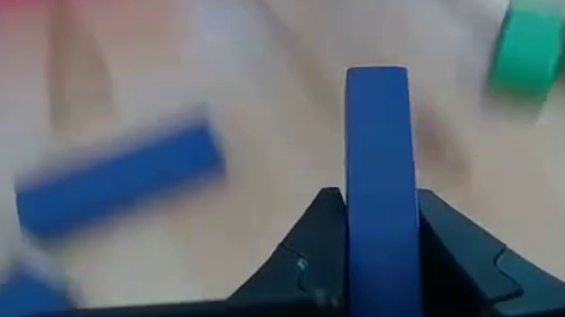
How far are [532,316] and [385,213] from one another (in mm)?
36

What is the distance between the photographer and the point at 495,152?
198mm

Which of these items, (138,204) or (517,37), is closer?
(138,204)

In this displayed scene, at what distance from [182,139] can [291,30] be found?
94 millimetres

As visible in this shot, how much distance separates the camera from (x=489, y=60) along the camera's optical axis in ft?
0.750

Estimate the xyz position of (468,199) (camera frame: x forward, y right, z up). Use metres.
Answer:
(0.187, 0.078, -0.017)

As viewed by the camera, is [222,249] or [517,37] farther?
[517,37]

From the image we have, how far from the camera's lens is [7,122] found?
23.2 cm

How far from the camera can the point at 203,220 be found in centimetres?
19.4

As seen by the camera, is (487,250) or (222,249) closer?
(487,250)

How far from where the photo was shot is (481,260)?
70mm

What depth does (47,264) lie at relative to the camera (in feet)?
0.623

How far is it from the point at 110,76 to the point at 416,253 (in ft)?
0.670

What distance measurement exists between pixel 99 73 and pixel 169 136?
0.072 metres

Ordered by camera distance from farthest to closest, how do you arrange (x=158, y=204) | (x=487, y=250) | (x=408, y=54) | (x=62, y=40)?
1. (x=62, y=40)
2. (x=408, y=54)
3. (x=158, y=204)
4. (x=487, y=250)

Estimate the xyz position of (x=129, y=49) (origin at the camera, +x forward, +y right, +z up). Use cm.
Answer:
(25.4, -7.9, 5.8)

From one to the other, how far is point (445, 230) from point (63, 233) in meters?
0.157

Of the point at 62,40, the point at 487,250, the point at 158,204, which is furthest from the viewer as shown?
the point at 62,40

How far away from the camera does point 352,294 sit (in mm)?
76

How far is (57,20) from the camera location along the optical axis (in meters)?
0.271

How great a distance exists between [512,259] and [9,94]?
0.799ft

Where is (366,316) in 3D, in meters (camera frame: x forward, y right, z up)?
(0.075, 0.014, -0.025)

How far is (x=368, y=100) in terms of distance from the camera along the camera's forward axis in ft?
0.304
